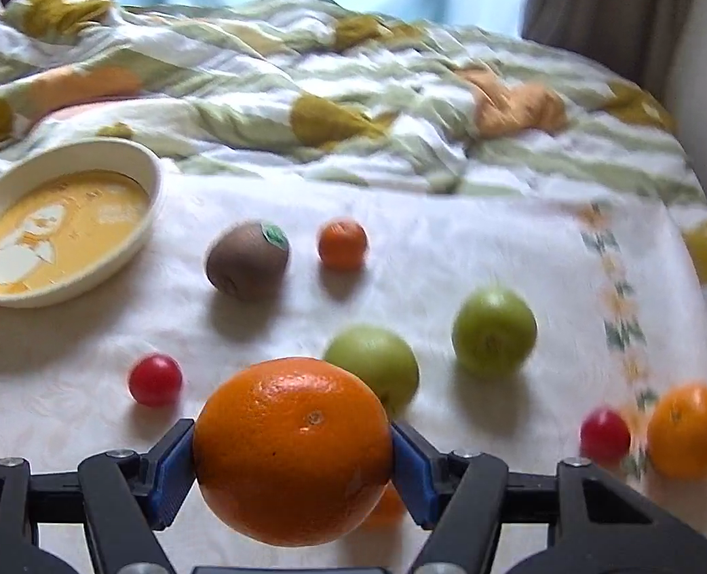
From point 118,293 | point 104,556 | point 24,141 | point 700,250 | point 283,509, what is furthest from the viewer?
point 24,141

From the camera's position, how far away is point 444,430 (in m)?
0.278

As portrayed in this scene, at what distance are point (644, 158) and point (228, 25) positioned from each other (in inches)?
34.51

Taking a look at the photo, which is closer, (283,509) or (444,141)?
(283,509)

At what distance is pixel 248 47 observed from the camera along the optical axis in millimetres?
910

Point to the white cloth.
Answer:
(419,219)

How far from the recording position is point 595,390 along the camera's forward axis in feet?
0.978

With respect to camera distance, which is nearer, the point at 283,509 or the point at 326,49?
the point at 283,509

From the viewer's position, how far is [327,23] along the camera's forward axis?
1.062 meters

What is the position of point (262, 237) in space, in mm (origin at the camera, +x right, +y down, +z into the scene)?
(-57, -32, 319)

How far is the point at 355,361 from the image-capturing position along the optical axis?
0.257 metres

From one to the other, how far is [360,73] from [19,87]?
27.22 inches

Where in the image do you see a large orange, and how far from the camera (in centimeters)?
(292, 450), 10.8 centimeters

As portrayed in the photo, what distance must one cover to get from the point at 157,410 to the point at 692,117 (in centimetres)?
130.6

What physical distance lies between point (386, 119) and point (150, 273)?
57.9 centimetres

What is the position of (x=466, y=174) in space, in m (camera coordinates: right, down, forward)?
(0.176, -0.174, 0.757)

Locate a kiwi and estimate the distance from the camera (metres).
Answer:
(247, 260), 0.310 metres

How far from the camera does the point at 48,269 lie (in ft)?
1.098

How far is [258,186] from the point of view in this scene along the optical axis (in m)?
0.420

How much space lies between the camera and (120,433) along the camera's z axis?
10.32 inches
